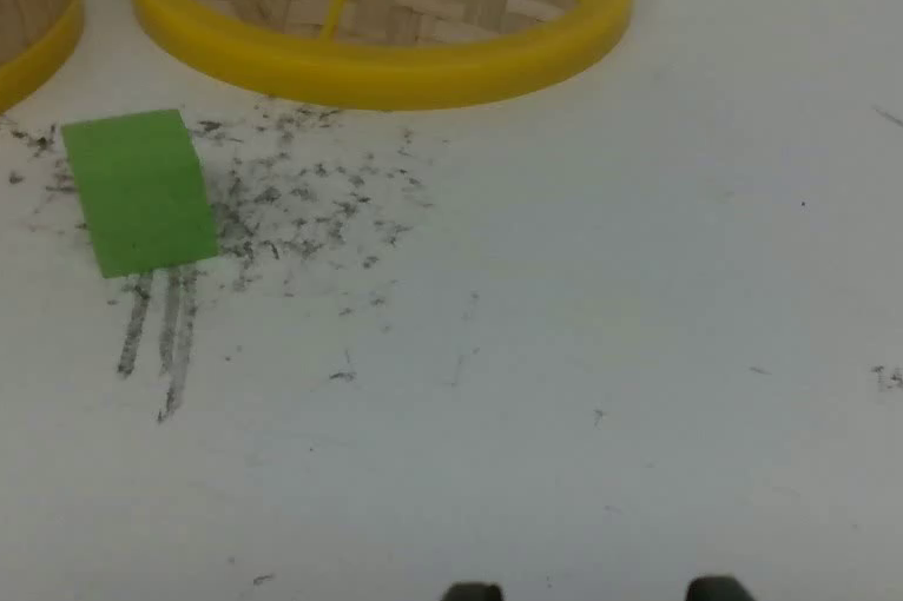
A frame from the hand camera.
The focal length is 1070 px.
Say the depth of the green cube seen at (x=136, y=167). Tell me briefly.
313 mm or so.
The green cube seen at (x=136, y=167) width? Tell me briefly.
Roughly 35 mm.
